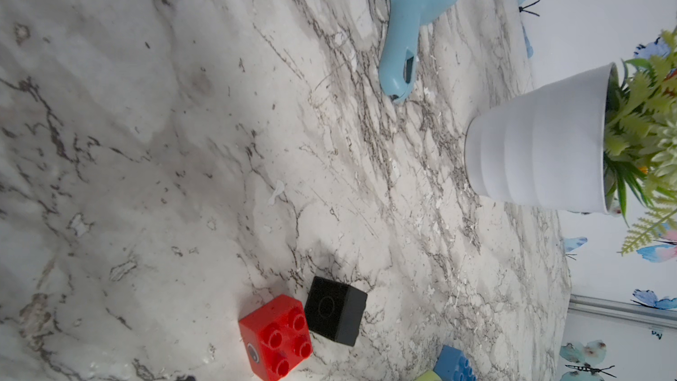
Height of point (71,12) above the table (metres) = 0.000
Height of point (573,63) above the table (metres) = 0.054
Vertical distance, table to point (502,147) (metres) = 0.042
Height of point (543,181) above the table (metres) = 0.075
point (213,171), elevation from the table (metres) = 0.000
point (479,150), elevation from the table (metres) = 0.018
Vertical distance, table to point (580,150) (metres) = 0.103
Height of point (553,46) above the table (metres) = 0.034
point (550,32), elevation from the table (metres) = 0.033
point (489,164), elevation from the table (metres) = 0.028
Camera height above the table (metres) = 0.152
